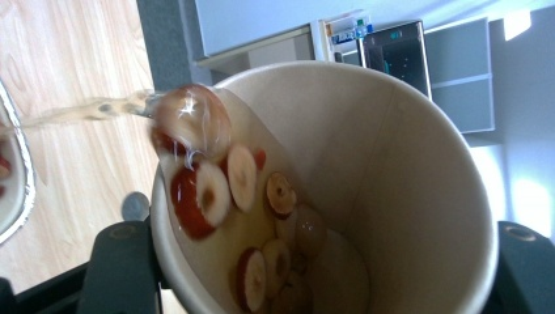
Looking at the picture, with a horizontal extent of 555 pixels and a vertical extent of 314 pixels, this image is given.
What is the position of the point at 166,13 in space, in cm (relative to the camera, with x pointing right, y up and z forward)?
(-55.3, 72.0, 142.3)

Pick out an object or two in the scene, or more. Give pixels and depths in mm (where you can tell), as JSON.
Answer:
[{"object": "pale stream", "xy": [85, 111], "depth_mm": 347}, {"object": "paper cup", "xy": [393, 164]}]

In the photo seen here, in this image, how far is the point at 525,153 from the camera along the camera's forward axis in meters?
2.151

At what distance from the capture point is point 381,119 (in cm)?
9.9

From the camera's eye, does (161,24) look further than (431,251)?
Yes

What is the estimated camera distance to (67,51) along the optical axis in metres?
0.336

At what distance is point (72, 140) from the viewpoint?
1.077ft

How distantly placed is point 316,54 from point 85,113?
1.181 metres

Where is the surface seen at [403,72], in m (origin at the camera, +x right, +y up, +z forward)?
(0.735, 0.487, 1.640)

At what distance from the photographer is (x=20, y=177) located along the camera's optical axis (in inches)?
6.82

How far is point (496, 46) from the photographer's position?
6.781 feet

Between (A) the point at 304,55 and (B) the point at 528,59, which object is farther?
(B) the point at 528,59

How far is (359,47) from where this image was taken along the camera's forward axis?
167.8 centimetres

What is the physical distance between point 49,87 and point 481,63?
2225 millimetres

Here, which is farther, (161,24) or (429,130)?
(161,24)

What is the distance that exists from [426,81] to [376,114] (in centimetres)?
177.3

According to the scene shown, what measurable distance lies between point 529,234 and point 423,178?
0.027m

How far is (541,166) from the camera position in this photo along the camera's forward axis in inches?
84.25
